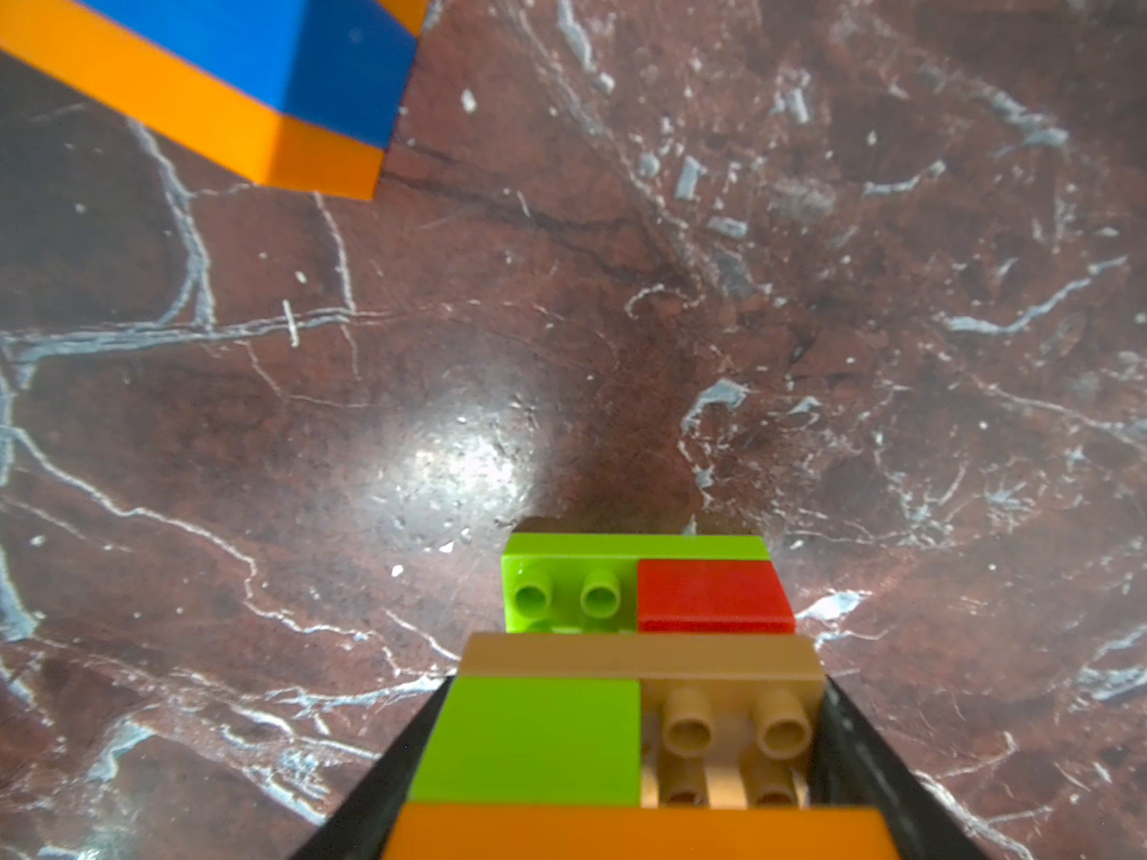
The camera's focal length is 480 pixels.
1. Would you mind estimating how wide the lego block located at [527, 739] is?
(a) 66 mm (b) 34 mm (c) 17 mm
c
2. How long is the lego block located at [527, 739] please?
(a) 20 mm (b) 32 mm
b
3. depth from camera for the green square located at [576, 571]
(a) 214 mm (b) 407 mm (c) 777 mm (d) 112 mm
d
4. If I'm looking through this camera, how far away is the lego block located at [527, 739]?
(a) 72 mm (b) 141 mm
a
